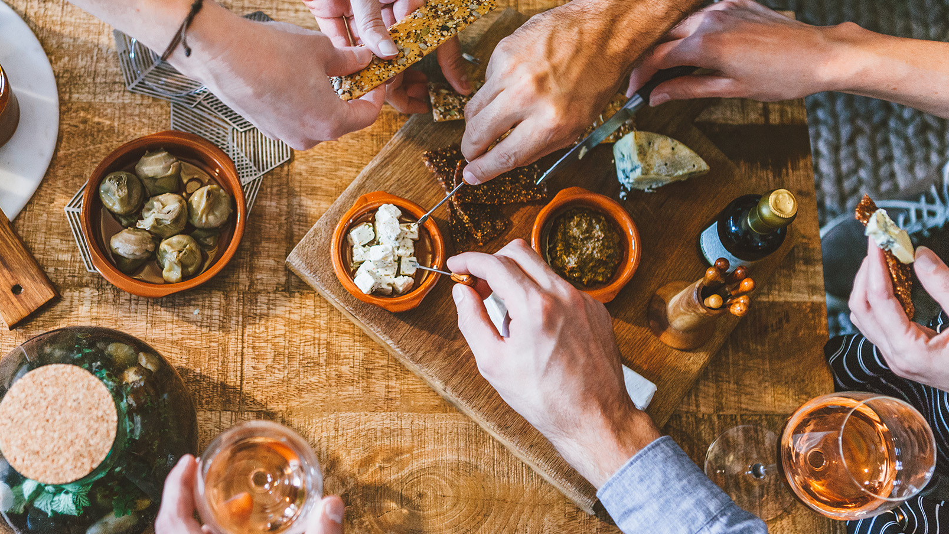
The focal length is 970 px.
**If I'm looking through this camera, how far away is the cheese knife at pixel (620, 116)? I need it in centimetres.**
81.8 centimetres

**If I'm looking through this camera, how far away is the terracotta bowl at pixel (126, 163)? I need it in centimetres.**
78.6 centimetres

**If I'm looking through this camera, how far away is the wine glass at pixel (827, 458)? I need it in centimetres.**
75.6 centimetres

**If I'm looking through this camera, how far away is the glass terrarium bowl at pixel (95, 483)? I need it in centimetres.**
65.7 centimetres

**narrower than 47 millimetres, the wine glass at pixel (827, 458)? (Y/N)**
N

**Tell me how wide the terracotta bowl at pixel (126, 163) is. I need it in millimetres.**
137 millimetres

